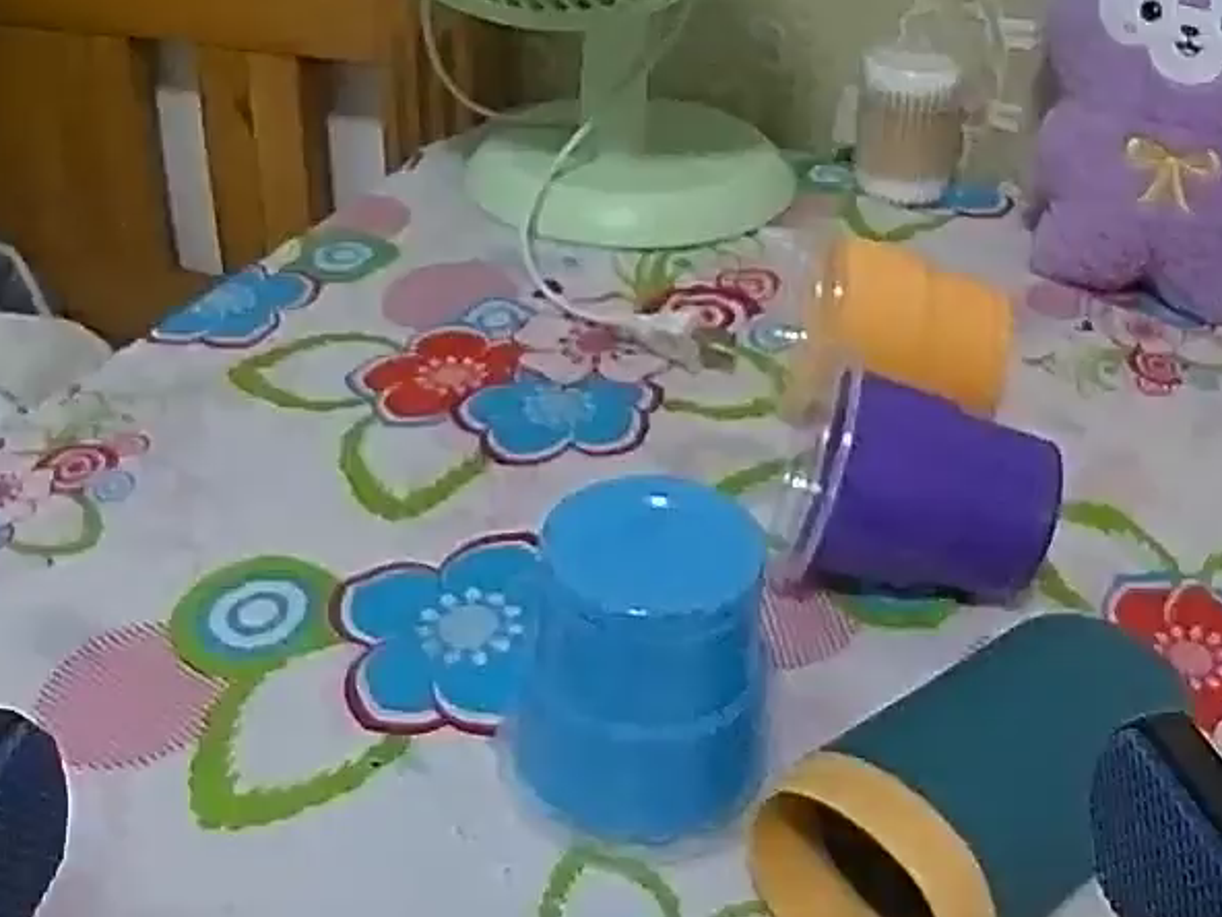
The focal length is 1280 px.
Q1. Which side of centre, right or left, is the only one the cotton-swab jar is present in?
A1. right

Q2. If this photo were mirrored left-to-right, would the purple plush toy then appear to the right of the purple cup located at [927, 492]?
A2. no

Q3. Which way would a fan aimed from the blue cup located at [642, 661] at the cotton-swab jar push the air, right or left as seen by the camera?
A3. right

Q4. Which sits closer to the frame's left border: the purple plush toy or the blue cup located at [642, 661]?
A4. the blue cup

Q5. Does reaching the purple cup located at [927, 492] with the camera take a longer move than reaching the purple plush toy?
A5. no

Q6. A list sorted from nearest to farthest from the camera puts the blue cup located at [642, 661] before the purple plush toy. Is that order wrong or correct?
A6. correct

